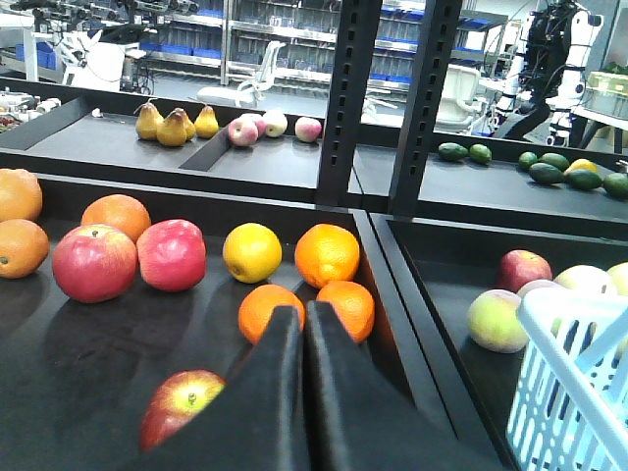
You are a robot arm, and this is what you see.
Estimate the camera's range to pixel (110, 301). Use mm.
I'd say 613 millimeters.
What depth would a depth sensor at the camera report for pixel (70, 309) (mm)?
586 millimeters from the camera.
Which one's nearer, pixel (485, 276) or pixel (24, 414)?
Pixel (24, 414) is closest.
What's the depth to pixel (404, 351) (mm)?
479 millimeters from the camera.
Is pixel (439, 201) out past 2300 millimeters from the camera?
No.
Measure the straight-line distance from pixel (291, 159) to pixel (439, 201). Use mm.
They're about 531 millimeters apart.
